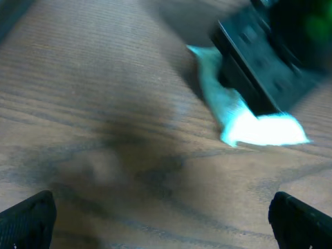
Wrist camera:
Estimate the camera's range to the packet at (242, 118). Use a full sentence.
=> The scene depth at the packet at (242, 118) is 230 millimeters.
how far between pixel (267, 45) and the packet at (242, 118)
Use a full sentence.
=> The packet at (242, 118) lies at a distance from pixel (267, 45) of about 107 millimeters.
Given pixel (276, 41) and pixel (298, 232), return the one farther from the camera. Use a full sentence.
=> From the camera's viewpoint, the farther of pixel (276, 41) and pixel (298, 232) is pixel (276, 41).
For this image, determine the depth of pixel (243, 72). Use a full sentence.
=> Pixel (243, 72) has a depth from the camera of 137 millimeters.
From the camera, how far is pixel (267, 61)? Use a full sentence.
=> Measured from the camera, pixel (267, 61) is 131 millimeters away.
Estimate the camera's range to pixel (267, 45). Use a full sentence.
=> Pixel (267, 45) sits 133 millimeters from the camera.
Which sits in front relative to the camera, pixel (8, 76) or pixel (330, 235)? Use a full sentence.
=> Of the two, pixel (8, 76) and pixel (330, 235), the one nearest the camera is pixel (330, 235).
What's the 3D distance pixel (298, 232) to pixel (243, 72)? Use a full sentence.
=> A string stretched from pixel (298, 232) to pixel (243, 72) would measure 91 millimeters.
